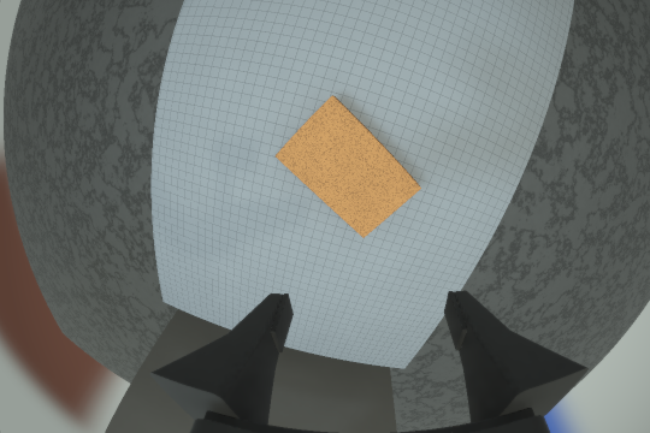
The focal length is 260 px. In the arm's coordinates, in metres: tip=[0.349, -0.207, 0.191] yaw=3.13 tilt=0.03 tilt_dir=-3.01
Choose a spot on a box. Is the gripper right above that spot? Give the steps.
Box: at (348, 167)
Going straight down, the gripper lands at: (360, 169)
Offset right in the image ≈ -0.015 m
Offset up in the image ≈ 0.003 m
Image right, in the arm's axes = (cos(yaw), sin(yaw)) = (cos(3.13), sin(3.13)) = (-1.000, 0.012)
Image up, in the arm's axes = (-sin(yaw), cos(yaw)) = (-0.012, -1.000)
Move = offset right × image right + offset up × image up = -0.015 × (-1.000, 0.012) + 0.003 × (-0.012, -1.000) = (0.015, -0.003) m
Goal = tip + move = (0.349, -0.207) + (0.015, -0.003) = (0.364, -0.210) m
Distance to move = √(0.015² + (-0.003)²) = 0.015 m
Lined up (within 0.02 m)? 0.015 < 0.02, so yes
